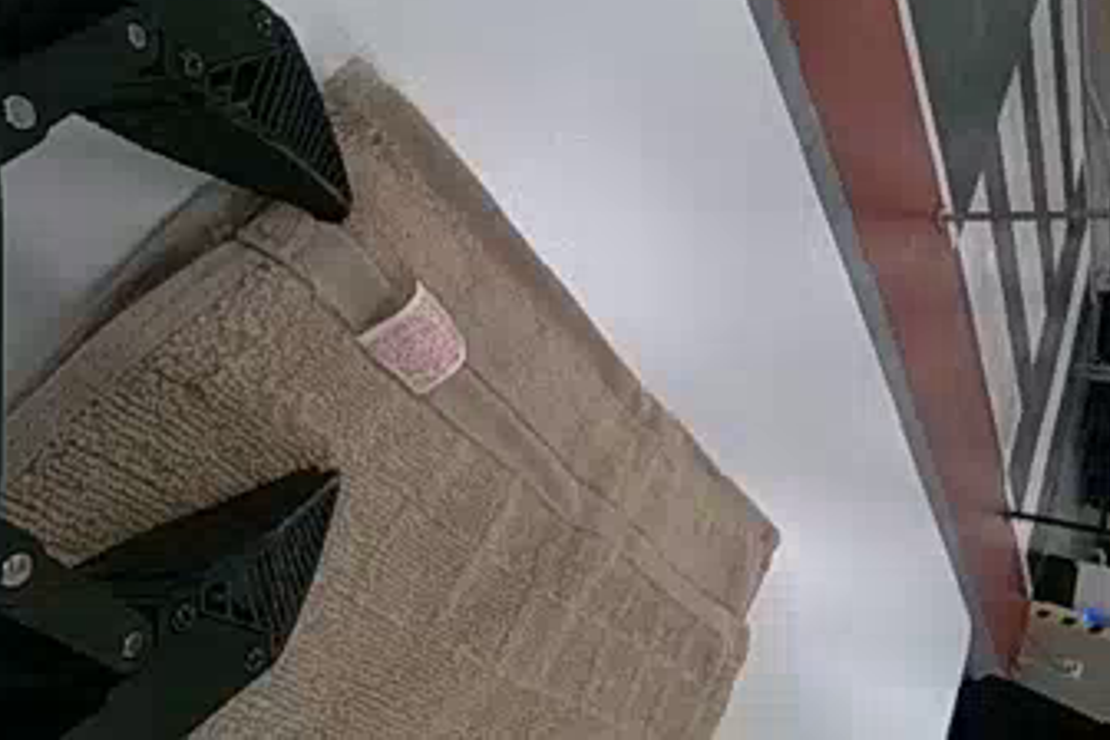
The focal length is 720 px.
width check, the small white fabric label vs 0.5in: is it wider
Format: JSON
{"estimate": true}
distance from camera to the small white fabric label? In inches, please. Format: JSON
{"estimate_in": 8.2}
